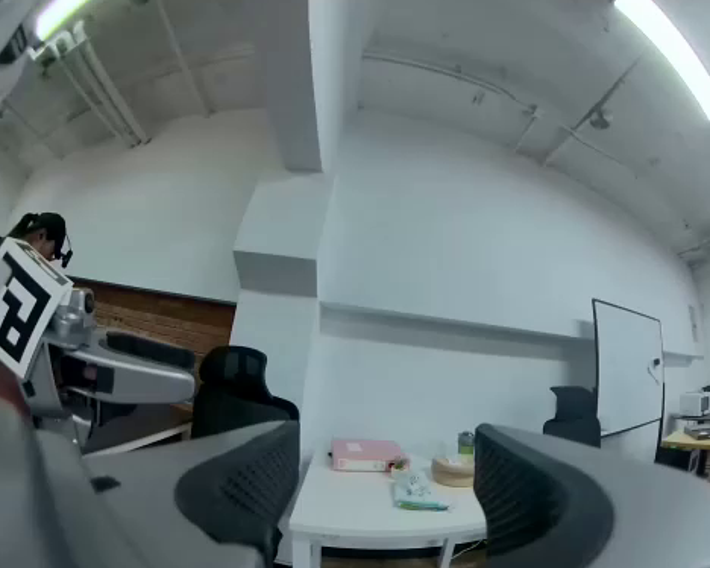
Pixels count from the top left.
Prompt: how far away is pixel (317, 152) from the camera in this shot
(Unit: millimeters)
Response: The depth is 1068 millimeters.

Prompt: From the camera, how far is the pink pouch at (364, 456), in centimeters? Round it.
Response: Close to 76 centimeters.

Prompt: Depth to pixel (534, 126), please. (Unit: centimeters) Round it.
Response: The depth is 133 centimeters.

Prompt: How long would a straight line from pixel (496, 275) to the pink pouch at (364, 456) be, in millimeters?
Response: approx 1177 millimeters

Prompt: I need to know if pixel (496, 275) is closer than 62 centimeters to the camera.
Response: no

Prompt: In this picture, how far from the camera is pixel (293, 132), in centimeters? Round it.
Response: About 97 centimeters.

